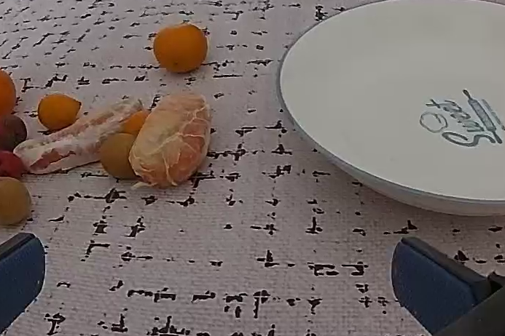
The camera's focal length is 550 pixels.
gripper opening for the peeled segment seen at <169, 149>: 0.037 meters
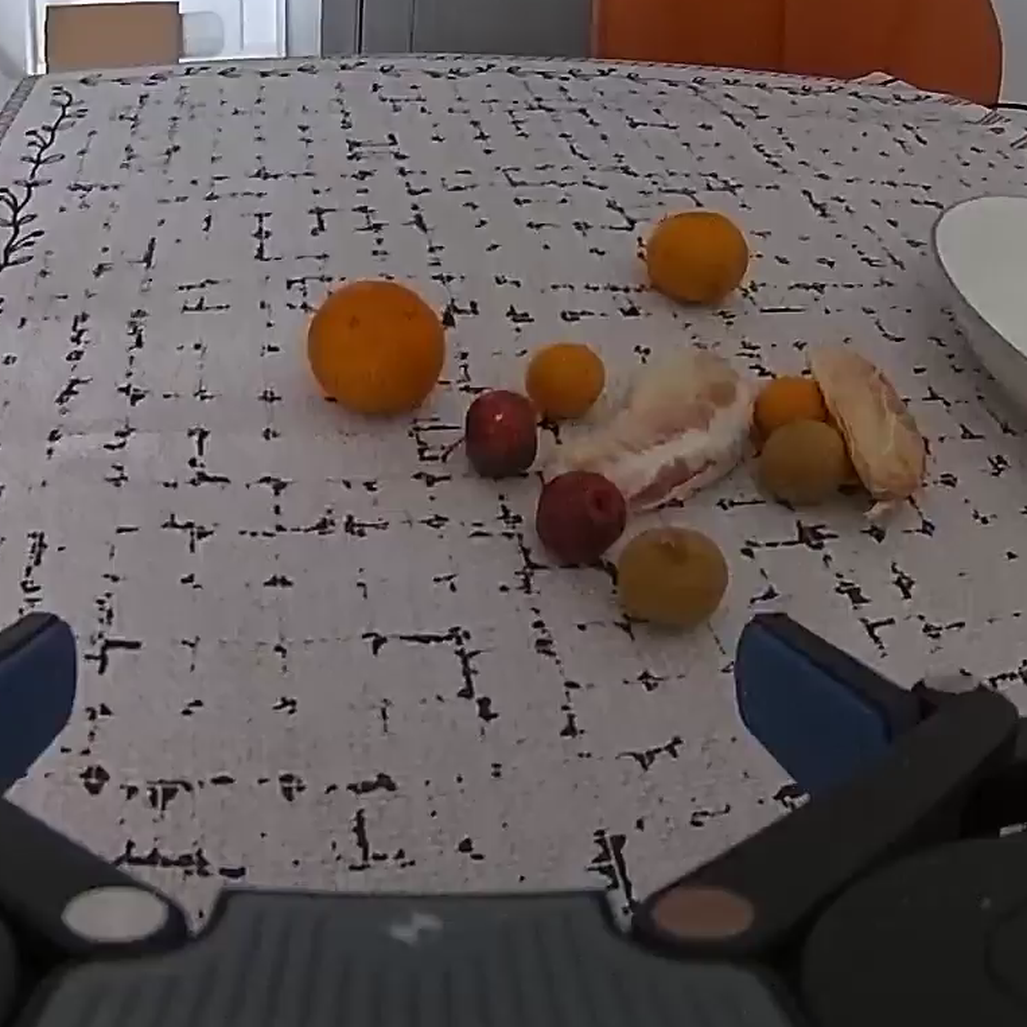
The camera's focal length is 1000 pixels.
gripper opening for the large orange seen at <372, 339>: 0.041 meters
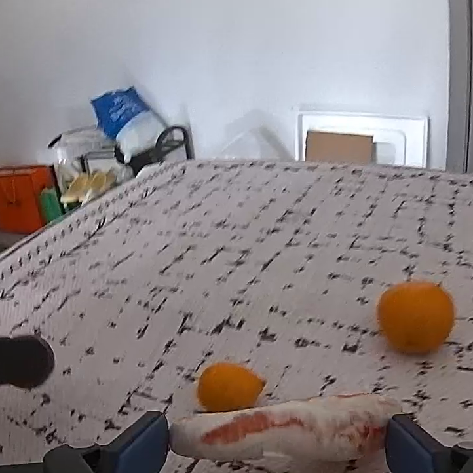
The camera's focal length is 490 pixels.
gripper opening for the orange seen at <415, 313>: 0.037 meters
